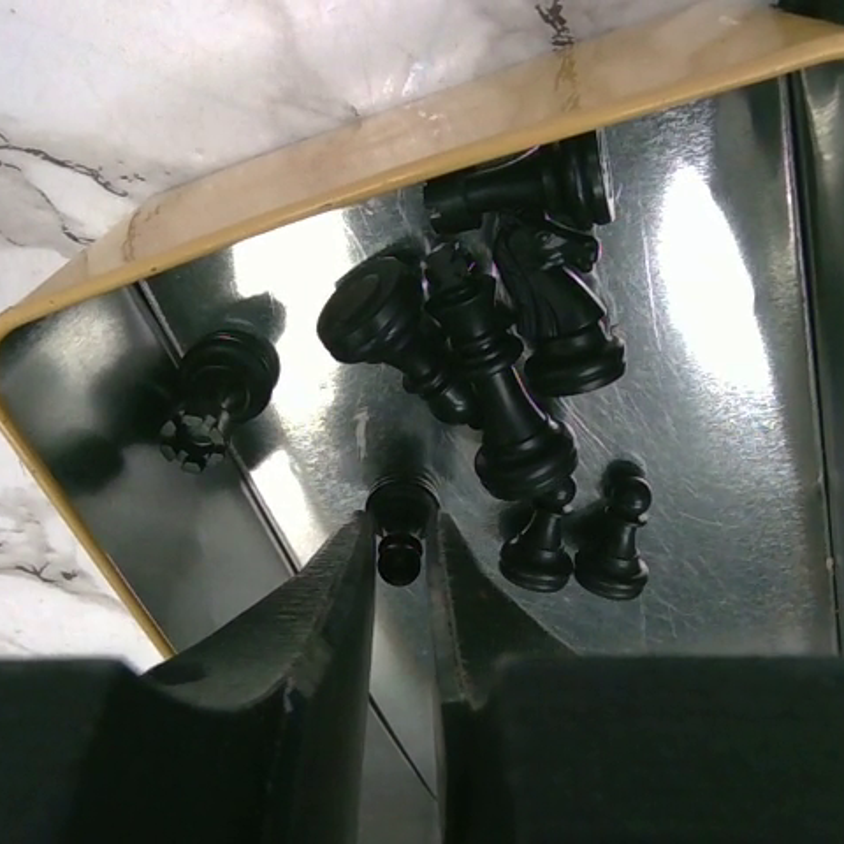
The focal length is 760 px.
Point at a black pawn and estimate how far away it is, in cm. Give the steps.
Location: (609, 563)
Edges: (610, 598), (616, 472)
Size in the image = sqrt((616 - 610)^2 + (598 - 472)^2) = 126 px
Physical size: about 2.6 cm
Distance = focal length * physical size / size in the image = 760 * 2.6 / 126 = 15.7 cm
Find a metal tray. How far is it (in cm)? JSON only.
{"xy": [769, 113], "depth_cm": 11.8}
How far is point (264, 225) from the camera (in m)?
0.083
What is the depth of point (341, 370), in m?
0.146
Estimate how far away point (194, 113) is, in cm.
12.5
